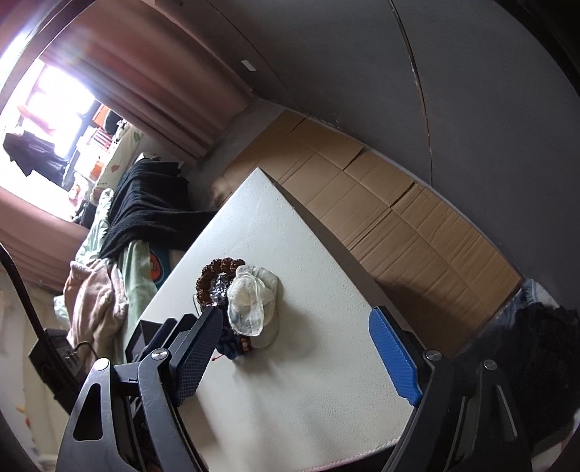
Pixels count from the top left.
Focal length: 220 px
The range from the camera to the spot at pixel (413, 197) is 58.4 cm.
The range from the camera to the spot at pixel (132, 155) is 116.8 cm.
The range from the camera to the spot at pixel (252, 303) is 20.2 cm.
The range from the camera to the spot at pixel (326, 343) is 17.3 cm.
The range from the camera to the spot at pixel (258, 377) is 19.8 cm.
